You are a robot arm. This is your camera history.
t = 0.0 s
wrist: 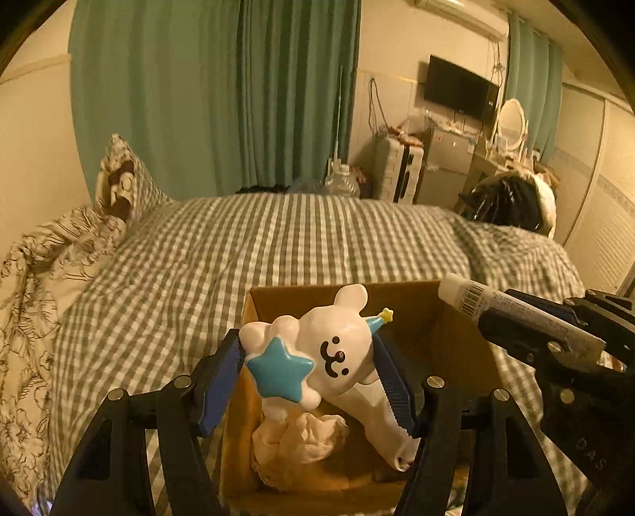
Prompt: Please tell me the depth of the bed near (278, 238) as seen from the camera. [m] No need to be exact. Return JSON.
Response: {"value_m": 0.41}

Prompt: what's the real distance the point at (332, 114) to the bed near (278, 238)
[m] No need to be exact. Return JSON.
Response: {"value_m": 1.82}

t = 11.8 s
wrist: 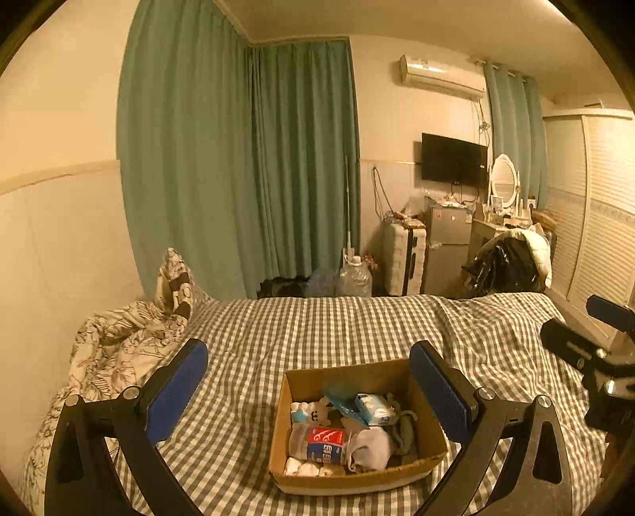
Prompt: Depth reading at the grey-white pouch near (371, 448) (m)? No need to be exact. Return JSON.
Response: {"value_m": 0.26}

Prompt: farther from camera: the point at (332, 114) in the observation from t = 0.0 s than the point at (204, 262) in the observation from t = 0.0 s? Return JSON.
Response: {"value": true}

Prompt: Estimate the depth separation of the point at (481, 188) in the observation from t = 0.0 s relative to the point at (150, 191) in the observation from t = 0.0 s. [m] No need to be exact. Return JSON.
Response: {"value_m": 0.70}

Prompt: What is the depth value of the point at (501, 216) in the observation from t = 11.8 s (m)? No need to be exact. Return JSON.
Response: {"value_m": 1.73}

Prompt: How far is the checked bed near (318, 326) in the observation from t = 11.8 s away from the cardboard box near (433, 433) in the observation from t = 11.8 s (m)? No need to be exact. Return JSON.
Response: {"value_m": 0.39}

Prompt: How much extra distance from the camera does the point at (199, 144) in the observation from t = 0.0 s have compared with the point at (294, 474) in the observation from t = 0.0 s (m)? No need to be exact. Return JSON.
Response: {"value_m": 0.96}

